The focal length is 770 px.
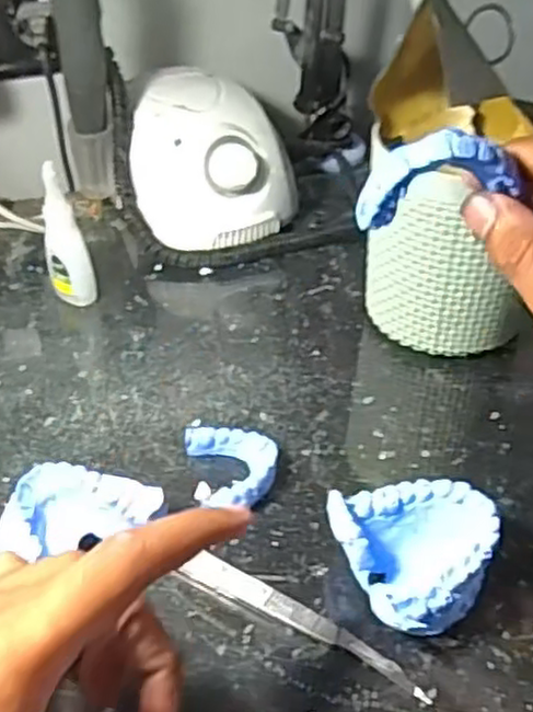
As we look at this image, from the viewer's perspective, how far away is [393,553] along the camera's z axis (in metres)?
0.327

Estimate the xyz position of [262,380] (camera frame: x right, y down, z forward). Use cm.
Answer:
(-0.3, 1.4, 42.5)

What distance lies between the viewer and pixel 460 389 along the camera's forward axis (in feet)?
1.374

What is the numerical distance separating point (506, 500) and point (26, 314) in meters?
0.300

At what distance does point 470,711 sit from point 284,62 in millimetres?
460

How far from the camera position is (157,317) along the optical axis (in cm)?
47.0

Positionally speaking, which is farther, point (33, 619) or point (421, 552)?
point (421, 552)

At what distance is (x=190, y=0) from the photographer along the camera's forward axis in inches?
22.13

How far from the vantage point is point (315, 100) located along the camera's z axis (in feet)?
1.844

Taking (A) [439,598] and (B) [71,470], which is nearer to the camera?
(A) [439,598]

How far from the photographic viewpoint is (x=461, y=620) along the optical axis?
303 mm

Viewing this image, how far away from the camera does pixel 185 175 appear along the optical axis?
0.499 metres

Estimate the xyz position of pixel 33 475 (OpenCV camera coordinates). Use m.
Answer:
(-0.104, 0.054, 0.333)

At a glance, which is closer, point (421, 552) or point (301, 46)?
point (421, 552)

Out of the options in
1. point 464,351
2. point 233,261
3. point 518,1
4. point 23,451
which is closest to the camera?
point 23,451

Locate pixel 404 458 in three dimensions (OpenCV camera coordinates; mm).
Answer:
(67, 50, 378)

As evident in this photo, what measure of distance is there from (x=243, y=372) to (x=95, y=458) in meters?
0.099

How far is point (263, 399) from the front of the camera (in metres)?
0.413

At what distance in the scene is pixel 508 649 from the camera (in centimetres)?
30.0

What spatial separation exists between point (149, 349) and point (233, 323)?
5.4 centimetres

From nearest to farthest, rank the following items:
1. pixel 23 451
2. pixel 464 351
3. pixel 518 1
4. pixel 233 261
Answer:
pixel 23 451, pixel 464 351, pixel 233 261, pixel 518 1

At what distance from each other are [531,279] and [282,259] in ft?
0.855

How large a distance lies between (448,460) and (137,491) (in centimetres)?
15.1
